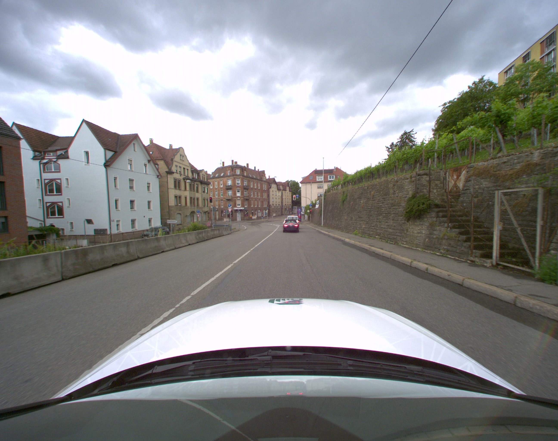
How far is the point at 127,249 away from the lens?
8.58 meters

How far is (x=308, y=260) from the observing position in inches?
291

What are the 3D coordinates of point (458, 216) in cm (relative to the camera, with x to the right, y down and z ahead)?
(621, -9, 739)

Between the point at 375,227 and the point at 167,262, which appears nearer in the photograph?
the point at 167,262

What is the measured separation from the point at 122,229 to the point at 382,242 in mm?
31909

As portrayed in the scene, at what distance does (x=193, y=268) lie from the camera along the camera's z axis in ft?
21.5

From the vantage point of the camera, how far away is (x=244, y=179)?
7289 centimetres

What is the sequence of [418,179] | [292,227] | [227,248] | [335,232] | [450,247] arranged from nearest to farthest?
[450,247] → [418,179] → [227,248] → [335,232] → [292,227]

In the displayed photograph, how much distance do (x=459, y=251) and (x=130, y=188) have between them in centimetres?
3657

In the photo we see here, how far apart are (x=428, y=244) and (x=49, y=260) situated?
1219 cm

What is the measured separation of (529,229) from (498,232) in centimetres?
98

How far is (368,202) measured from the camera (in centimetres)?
1486

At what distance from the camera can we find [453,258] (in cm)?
650

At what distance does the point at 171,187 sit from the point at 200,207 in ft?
41.0

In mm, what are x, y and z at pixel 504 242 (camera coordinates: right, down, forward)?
(6538, 669, 6161)

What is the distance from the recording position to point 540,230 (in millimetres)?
4562

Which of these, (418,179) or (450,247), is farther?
(418,179)

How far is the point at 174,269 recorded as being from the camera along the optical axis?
6491 mm

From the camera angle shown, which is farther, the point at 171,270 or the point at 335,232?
the point at 335,232

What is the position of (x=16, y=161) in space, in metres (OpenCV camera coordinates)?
(-22.40, -4.80, 17.58)

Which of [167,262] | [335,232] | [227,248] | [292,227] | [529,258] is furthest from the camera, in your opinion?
[292,227]

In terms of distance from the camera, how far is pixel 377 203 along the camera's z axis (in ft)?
43.7

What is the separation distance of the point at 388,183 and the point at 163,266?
12082 mm
